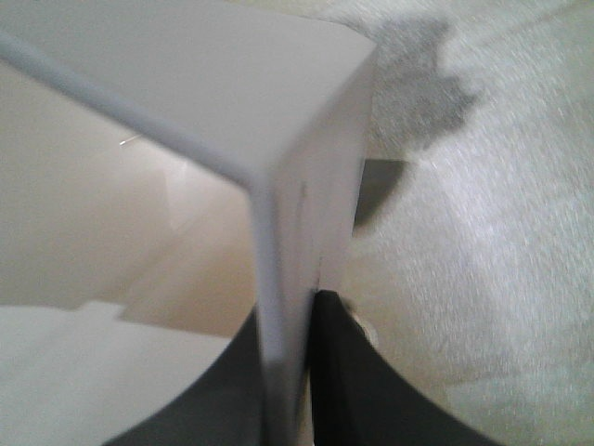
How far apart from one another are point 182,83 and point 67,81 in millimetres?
18

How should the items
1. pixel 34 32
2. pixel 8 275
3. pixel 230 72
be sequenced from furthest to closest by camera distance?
pixel 8 275 → pixel 230 72 → pixel 34 32

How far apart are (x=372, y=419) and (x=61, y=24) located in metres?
0.079

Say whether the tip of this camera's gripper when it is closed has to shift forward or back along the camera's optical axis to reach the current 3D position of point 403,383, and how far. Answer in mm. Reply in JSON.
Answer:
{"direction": "back", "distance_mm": 45}

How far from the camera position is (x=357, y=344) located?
0.089 meters

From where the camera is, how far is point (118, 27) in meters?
0.086

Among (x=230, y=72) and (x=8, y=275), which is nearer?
(x=230, y=72)

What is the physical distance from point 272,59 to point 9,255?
298 mm

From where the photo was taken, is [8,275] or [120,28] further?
[8,275]

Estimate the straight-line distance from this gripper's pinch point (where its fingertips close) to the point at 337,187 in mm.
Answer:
42

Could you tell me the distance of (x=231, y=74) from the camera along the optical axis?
8.9 cm

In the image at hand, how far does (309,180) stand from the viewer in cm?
8.9

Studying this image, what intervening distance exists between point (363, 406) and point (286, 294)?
0.114 feet

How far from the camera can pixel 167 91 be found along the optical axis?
0.074m

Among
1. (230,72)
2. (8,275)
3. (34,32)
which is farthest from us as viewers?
(8,275)

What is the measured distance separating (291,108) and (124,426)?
0.699ft

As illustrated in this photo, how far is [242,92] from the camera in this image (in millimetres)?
84

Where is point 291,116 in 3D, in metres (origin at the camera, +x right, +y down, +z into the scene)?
(-0.001, -0.016, 0.080)

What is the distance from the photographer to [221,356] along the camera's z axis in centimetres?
8.4

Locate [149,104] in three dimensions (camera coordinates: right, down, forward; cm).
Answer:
(-2.2, -1.5, 6.8)

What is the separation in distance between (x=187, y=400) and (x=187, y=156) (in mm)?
36

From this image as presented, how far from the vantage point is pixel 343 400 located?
7.2 cm

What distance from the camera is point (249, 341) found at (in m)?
0.089

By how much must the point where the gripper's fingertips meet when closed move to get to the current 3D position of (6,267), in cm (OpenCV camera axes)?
(-21.2, 1.4, 21.6)

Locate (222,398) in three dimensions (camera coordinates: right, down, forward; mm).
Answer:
(-12, 29, 70)

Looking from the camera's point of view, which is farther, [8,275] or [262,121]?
[8,275]
